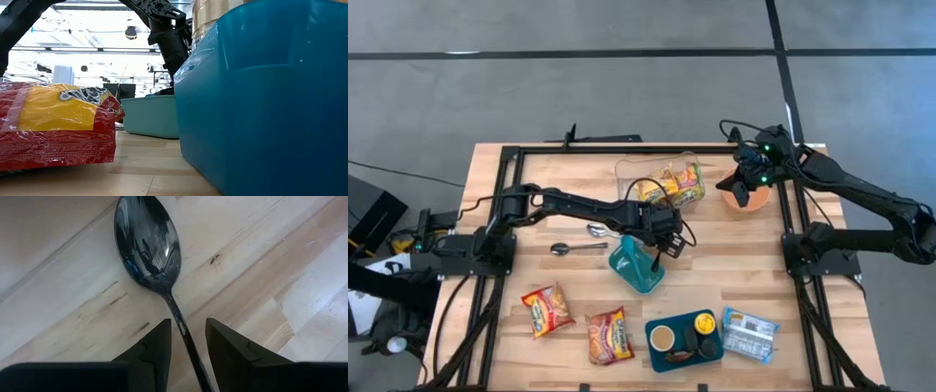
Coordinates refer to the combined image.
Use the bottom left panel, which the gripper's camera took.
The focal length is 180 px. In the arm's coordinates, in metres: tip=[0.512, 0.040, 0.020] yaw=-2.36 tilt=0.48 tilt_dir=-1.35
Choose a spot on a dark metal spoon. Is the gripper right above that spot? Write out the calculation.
Dark metal spoon: pixel (147, 242)
Where the gripper would land: (180, 323)
Offset right in the picture ~ -0.028 m
Offset up in the picture ~ 0.052 m
Picture right, in the arm's axes = (cos(yaw), sin(yaw)) = (cos(-2.36), sin(-2.36)) = (-0.710, -0.704)
Picture up, in the arm's axes = (-sin(yaw), cos(yaw)) = (0.704, -0.710)
Move = offset right * picture right + offset up * picture up = -0.028 * (-0.710, -0.704) + 0.052 * (0.704, -0.710) = (0.056, -0.017) m
Goal = tip + move = (0.512, 0.040) + (0.056, -0.017) = (0.568, 0.023) m
Length of the move = sqrt(0.056**2 + (-0.017)**2) = 0.059 m
Lined up (within 0.02 m)? 0.059 >= 0.02, so no
